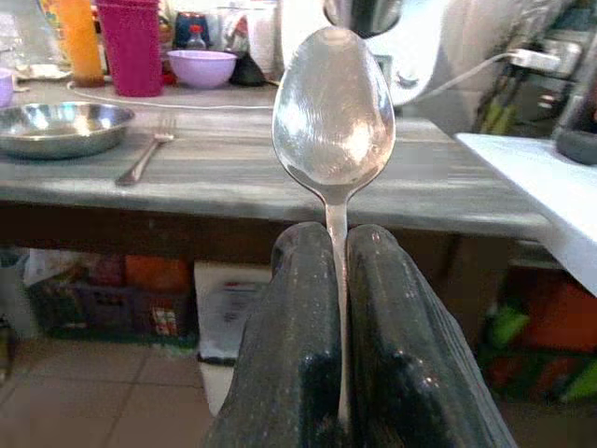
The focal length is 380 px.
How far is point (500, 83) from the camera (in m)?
0.844
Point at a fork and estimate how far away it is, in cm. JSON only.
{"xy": [166, 125], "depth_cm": 52.1}
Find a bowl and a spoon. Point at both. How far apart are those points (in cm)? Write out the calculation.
Bowl: pixel (200, 69), depth ≈ 74.6 cm
Spoon: pixel (332, 128), depth ≈ 12.3 cm
Gap in the image plane ≈ 33.5 cm
Depth gap = 74.6 − 12.3 = 62.3 cm
Distance = √(gap in the image plane² + depth gap²) = √(33.5² + 62.3²) = 70.7 cm
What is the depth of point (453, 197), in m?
0.382
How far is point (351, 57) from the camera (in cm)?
13.0
